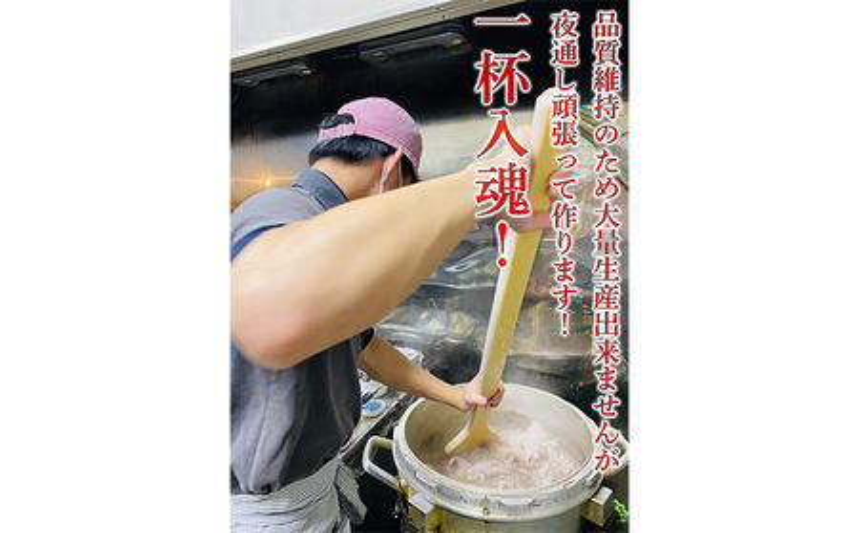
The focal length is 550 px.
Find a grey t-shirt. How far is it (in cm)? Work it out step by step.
Position in the image: (296, 392)
Edges: (285, 484), (304, 170)
Apparent size = √((304 − 285)² + (484 − 170)²) = 315 px
Real size ≈ 69.8 cm
Distance from the camera = focal length × real size ÷ apparent size = 550 × 69.8 ÷ 315 = 121.9 cm
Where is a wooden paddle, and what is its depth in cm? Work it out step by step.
Position in the image: (514, 279)
Edges: (472, 444), (556, 92)
Apparent size = √((556 − 472)² + (444 − 92)²) = 362 px
Real size ≈ 81.9 cm
Distance from the camera = focal length × real size ÷ apparent size = 550 × 81.9 ÷ 362 = 124.4 cm
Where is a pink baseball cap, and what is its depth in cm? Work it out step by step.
Position in the image: (380, 127)
Edges: (338, 111), (422, 142)
Apparent size = √((422 − 338)² + (142 − 111)²) = 90 px
Real size ≈ 20.6 cm
Distance from the camera = focal length × real size ÷ apparent size = 550 × 20.6 ÷ 90 = 125.9 cm
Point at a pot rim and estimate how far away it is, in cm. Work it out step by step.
Position in the image: (491, 495)
Edges: (398, 469), (600, 480)
Apparent size = √((600 − 398)² + (480 − 469)²) = 202 px
Real size ≈ 44.8 cm
Distance from the camera = focal length × real size ÷ apparent size = 550 × 44.8 ÷ 202 = 122.0 cm
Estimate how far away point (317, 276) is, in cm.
110.2
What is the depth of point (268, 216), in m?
1.189
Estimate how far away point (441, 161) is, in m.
1.269
